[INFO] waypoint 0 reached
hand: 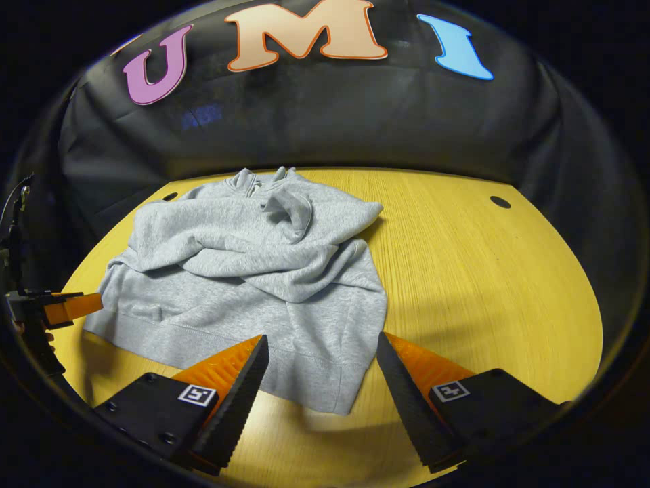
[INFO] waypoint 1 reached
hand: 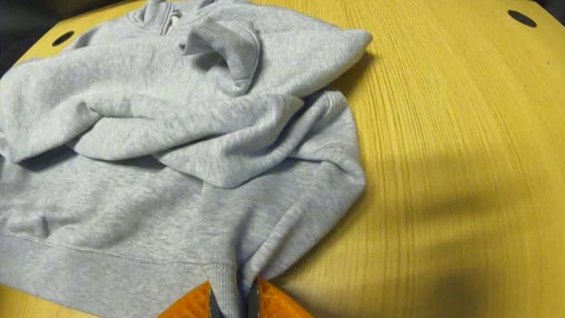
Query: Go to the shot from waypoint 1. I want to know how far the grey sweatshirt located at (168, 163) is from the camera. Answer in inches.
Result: 8.2 inches
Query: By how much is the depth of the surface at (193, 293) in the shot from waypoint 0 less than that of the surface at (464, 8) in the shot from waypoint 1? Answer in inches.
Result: 4.6 inches
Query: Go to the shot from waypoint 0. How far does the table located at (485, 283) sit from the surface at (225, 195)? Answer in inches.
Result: 20.1 inches
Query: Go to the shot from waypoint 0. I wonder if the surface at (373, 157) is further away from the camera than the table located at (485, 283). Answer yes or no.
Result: yes
